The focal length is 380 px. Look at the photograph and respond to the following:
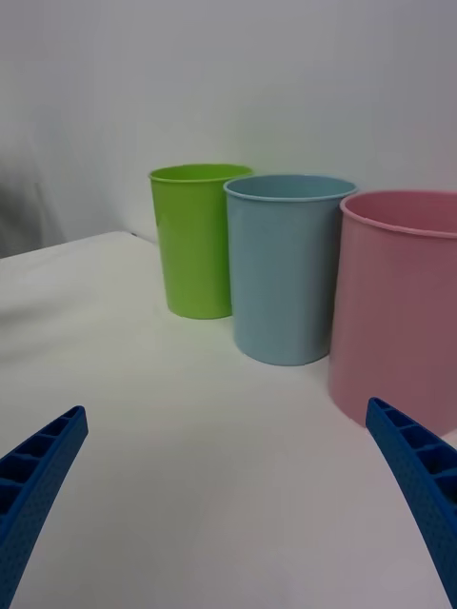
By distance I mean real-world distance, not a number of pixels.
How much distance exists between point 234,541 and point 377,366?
0.205m

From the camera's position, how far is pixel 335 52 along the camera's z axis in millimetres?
457

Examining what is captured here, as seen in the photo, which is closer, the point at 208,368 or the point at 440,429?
the point at 440,429

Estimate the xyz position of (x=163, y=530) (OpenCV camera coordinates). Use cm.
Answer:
(-5.1, 18.6, 30.9)

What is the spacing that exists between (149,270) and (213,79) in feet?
1.250

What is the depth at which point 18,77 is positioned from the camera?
51.29 inches

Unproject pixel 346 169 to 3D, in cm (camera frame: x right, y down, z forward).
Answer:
(16.3, -18.5, 50.0)

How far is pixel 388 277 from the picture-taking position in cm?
32.2

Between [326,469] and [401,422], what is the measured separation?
0.859 feet

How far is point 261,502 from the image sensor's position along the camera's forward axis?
1.076 ft

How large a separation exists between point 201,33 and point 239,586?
2.414 feet

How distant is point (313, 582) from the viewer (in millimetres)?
271

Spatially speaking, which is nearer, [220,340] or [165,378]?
[165,378]

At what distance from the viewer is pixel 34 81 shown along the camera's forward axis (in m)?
1.209

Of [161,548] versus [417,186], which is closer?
[161,548]

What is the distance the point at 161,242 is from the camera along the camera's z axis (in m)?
0.591

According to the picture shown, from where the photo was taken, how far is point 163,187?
52.9 cm

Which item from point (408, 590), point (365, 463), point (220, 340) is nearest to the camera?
point (408, 590)

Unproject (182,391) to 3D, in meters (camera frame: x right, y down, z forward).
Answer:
(-0.052, 0.104, 0.462)

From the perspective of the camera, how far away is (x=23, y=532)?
0.294ft

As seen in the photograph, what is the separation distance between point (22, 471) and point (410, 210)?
0.427 meters

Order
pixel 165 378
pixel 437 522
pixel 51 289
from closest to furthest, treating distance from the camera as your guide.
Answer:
pixel 437 522, pixel 165 378, pixel 51 289

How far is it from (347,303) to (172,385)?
0.236m
